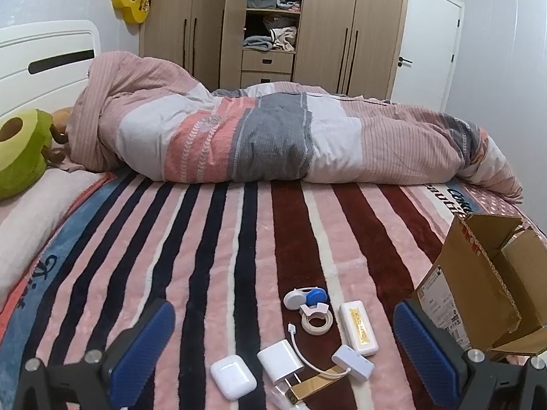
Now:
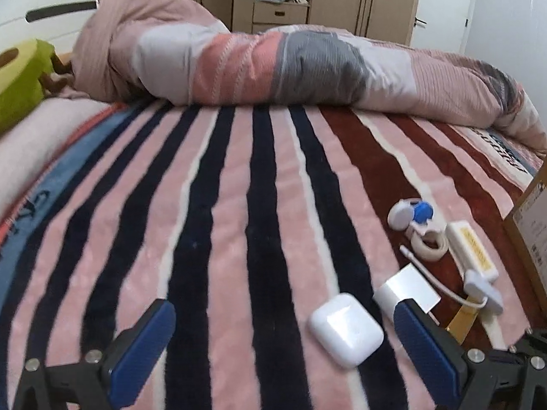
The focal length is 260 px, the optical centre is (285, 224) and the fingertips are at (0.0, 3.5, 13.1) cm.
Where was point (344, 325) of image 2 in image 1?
[230, 374]
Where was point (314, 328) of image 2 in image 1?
[212, 374]
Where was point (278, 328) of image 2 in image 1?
[193, 371]
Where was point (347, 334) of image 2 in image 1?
[231, 380]
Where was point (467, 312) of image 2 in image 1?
[327, 377]
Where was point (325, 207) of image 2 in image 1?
[241, 290]
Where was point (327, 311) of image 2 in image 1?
[221, 364]
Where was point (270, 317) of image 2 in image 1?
[189, 363]
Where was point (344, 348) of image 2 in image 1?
[228, 387]
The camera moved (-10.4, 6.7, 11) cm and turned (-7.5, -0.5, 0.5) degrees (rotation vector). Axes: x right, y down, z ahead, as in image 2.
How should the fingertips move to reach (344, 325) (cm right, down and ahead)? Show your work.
Same point in image 1: (230, 374)
Lens distortion: too large to triangulate
Depth ≈ 17.1 cm
Right of the camera ≈ 4.2 cm
Down from the camera ≈ 7.1 cm
Offset = (right, down, depth) - fingertips = (4.2, 7.1, 17.1) - (0.0, 3.5, 13.1) = (4.2, 3.6, 4.0) cm
Between the fingers? no
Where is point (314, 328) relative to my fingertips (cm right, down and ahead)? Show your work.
Same point in image 1: (212, 374)
Lens distortion: too large to triangulate
Depth ≈ 17.4 cm
Right of the camera ≈ 2.1 cm
Down from the camera ≈ 7.4 cm
Offset = (right, down, depth) - fingertips = (2.1, 7.4, 17.4) - (0.0, 3.5, 13.1) = (2.1, 3.9, 4.3) cm
Between the fingers? no
